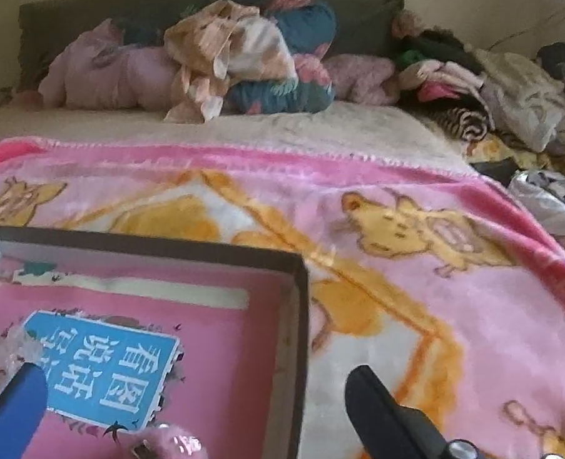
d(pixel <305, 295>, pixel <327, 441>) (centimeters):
10.0
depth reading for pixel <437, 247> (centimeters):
41.3
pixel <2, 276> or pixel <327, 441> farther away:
pixel <2, 276>
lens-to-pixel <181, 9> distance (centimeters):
170.2
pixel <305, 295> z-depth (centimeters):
26.0
